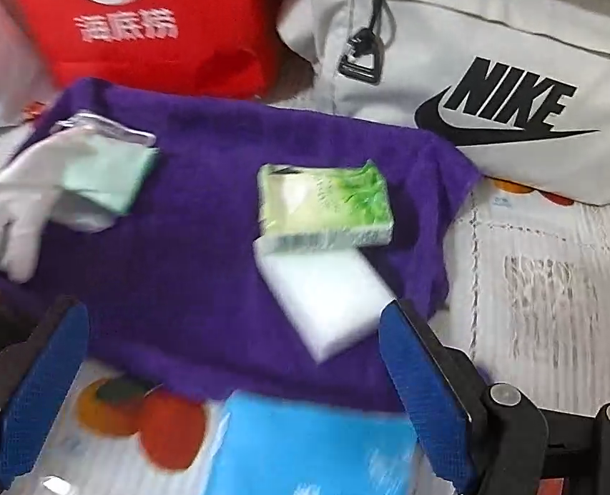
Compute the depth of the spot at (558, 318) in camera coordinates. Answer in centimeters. 26.5
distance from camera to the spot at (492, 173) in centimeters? 31.9
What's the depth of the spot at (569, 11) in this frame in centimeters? 23.5
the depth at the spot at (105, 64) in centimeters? 34.9
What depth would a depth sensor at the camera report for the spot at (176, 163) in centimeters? 33.8
